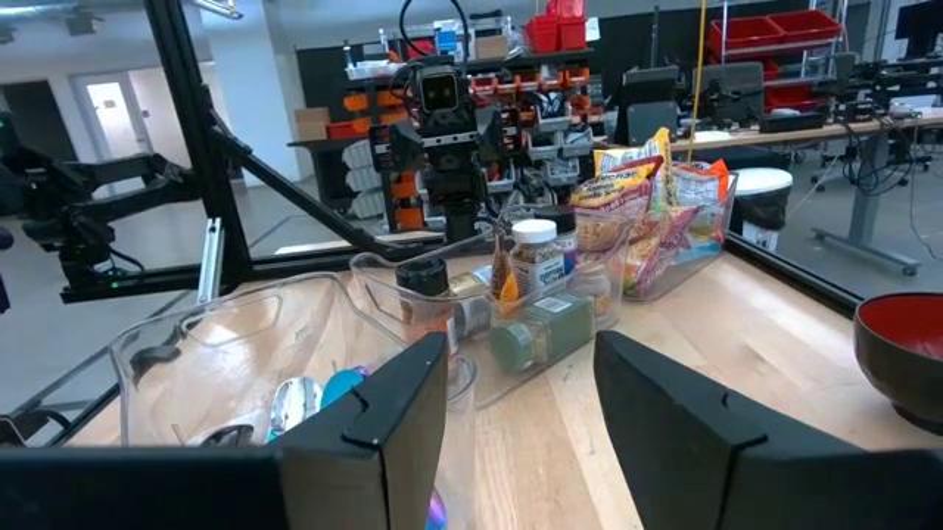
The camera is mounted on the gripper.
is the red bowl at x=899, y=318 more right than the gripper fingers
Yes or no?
yes

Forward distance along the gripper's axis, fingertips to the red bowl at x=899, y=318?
0.218 metres

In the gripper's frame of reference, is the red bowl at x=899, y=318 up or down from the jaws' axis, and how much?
down by 0.102 metres

